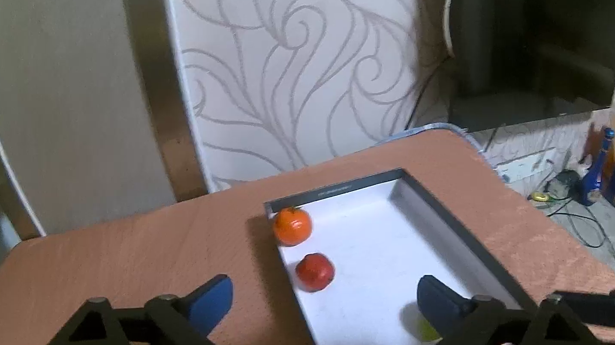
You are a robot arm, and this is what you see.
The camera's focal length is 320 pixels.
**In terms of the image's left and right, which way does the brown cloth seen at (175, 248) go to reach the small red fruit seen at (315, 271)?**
right

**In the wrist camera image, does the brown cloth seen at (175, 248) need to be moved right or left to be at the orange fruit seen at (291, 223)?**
right

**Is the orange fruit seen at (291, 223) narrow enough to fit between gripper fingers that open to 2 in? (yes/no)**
yes

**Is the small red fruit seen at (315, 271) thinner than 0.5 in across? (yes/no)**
no

